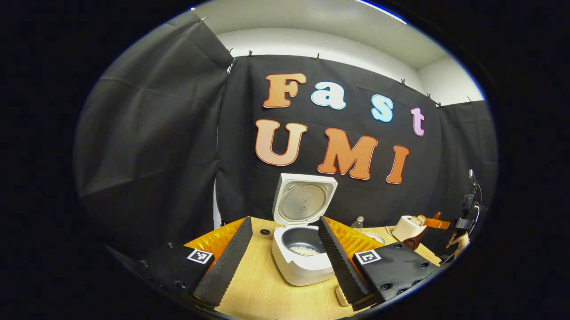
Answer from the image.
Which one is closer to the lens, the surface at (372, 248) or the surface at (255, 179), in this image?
The surface at (372, 248), I think.

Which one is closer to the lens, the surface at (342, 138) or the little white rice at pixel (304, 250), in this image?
The little white rice at pixel (304, 250), I think.

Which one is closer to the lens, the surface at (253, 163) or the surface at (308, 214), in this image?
The surface at (308, 214), I think.

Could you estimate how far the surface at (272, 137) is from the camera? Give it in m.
The surface at (272, 137) sits about 0.899 m away.

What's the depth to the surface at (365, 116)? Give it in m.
It's roughly 0.790 m from the lens.

